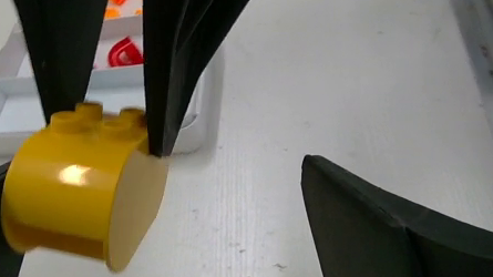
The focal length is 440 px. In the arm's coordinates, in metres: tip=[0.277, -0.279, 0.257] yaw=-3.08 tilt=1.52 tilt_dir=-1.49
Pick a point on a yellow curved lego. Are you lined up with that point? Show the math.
Yellow curved lego: pixel (85, 184)
Where the gripper would land if lowered vertically: (169, 165)
Gap right in the image: about -0.010 m
Gap up in the image: about -0.023 m
Image right, in the arm's axes = (cos(yaw), sin(yaw)) = (cos(-3.08), sin(-3.08)) = (-0.998, -0.062)
Image up, in the arm's axes = (-sin(yaw), cos(yaw)) = (0.062, -0.998)
Move = gap right * image right + gap up * image up = -0.010 * (-0.998, -0.062) + (-0.023) * (0.062, -0.998) = (0.009, 0.024) m
Target = tip + move = (0.277, -0.279) + (0.009, 0.024) = (0.286, -0.255) m
Length of the move = sqrt(0.009^2 + 0.024^2) = 0.026 m
Lined up (within 0.02 m)? 0.026 >= 0.02, so no
